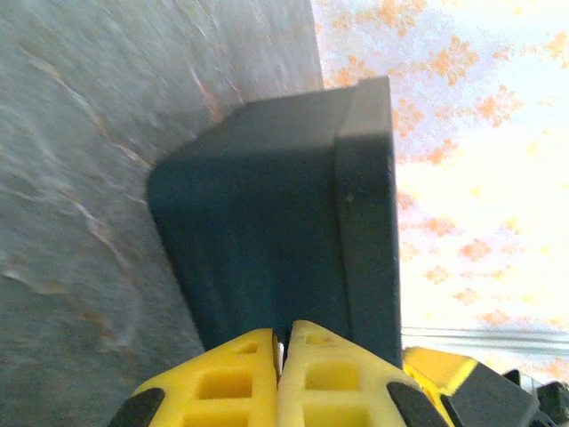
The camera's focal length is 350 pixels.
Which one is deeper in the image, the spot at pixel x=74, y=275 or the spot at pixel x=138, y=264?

spot at pixel x=138, y=264

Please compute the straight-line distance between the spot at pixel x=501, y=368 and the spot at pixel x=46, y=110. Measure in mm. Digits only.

939

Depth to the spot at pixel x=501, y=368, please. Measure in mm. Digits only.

758

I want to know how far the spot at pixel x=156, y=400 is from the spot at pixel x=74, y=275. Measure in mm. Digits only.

41

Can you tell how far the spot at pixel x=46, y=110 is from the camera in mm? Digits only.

78

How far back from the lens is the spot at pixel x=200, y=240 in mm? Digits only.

109

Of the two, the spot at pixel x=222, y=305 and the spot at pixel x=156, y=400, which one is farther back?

spot at pixel x=222, y=305

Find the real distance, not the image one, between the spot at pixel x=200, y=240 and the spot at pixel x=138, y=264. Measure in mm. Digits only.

20

